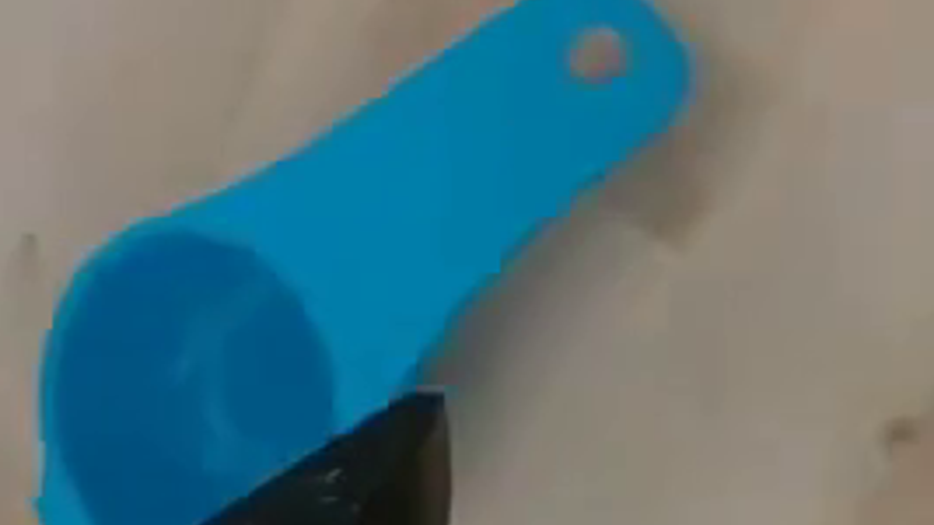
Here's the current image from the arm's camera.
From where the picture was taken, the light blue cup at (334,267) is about 17.5 centimeters away.
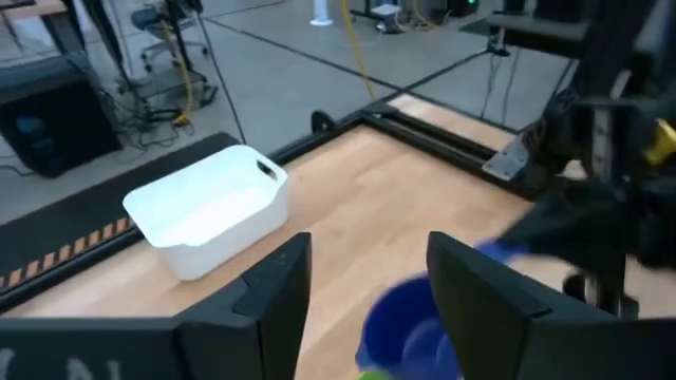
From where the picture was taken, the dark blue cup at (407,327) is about 26.1 centimeters away.
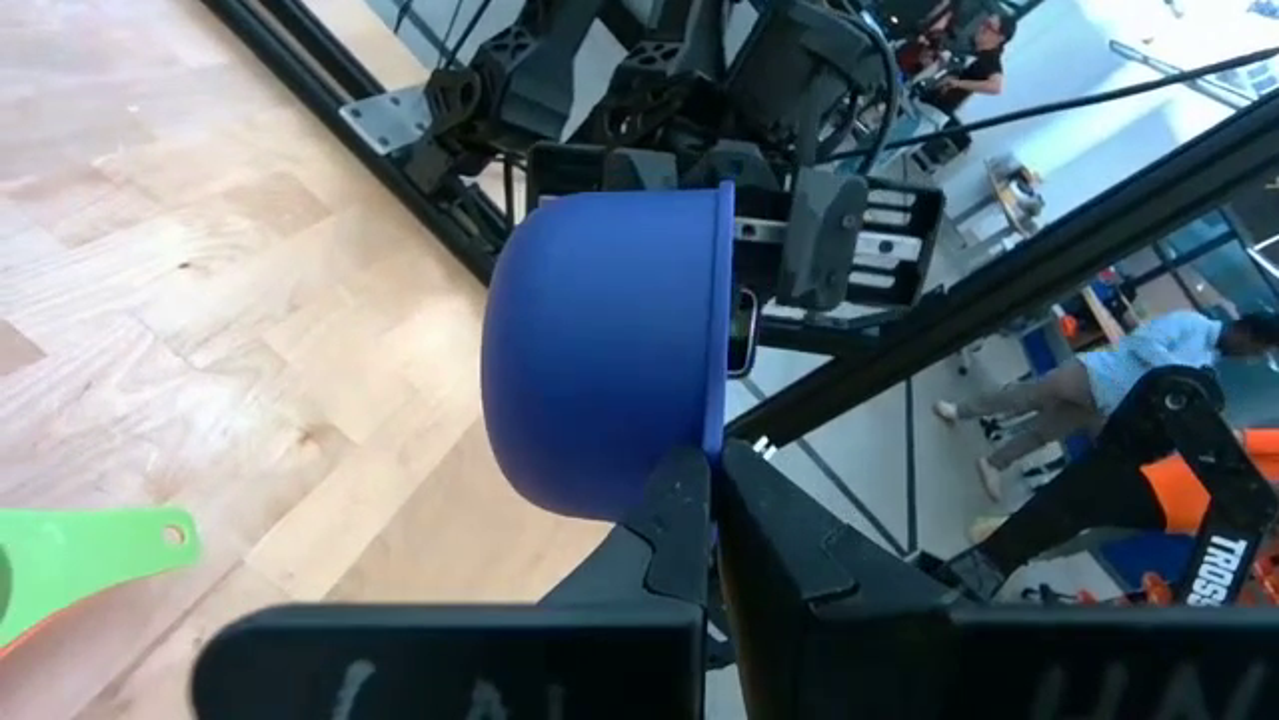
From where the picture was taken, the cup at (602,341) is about 11.1 centimeters away.
